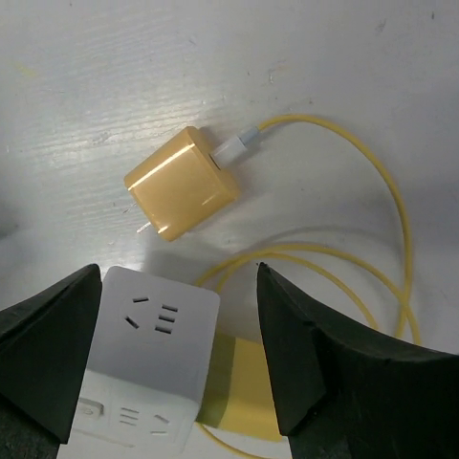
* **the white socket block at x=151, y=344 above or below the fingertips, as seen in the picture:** Below
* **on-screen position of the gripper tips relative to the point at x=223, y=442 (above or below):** Above
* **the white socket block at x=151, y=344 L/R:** Left
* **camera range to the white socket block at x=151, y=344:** 15.9 centimeters
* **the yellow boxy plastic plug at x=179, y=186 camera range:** 17.9 centimeters
